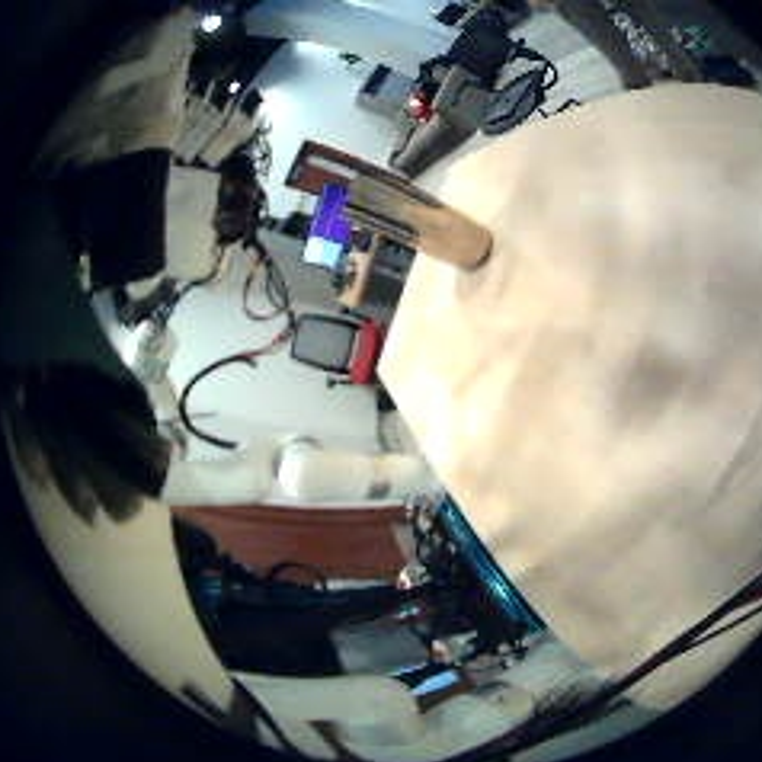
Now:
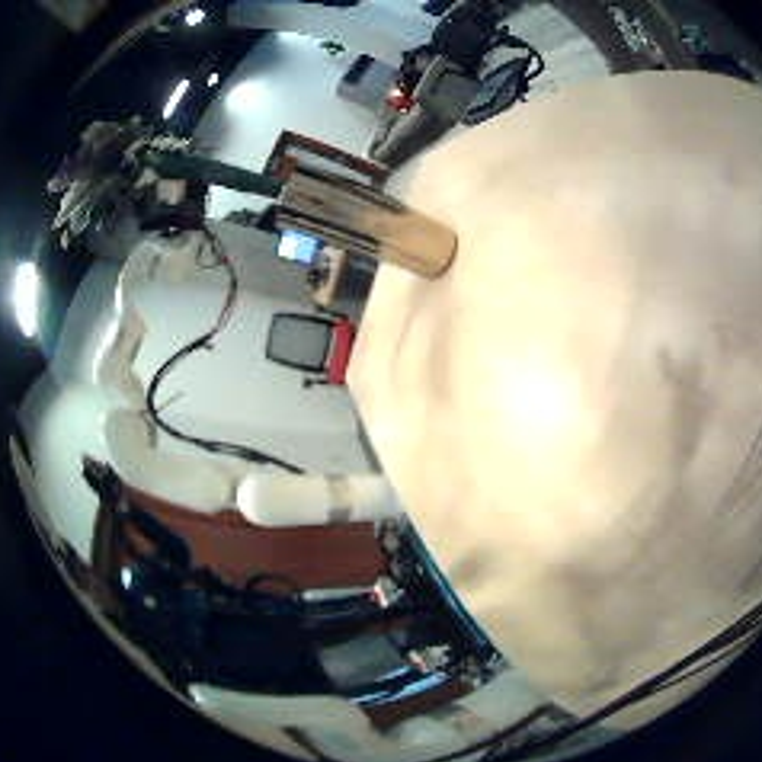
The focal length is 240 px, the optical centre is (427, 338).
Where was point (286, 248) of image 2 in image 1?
[312, 252]
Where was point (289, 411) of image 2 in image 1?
[313, 411]
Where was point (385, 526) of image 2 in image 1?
[419, 506]
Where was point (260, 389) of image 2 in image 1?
[285, 388]
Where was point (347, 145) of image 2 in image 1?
[368, 155]
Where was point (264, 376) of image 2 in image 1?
[289, 376]
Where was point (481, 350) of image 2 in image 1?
[519, 328]
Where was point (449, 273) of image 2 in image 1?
[485, 267]
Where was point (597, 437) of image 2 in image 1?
[623, 389]
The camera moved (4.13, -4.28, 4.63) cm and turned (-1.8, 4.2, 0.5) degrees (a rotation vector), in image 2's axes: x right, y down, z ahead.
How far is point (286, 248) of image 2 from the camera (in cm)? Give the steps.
Same point in image 1: (312, 252)
Lens distortion: too large to triangulate
Estimated depth ≈ 182.8 cm
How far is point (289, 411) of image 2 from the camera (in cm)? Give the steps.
Same point in image 1: (313, 411)
Lens distortion: too large to triangulate
Estimated depth ≈ 203.7 cm
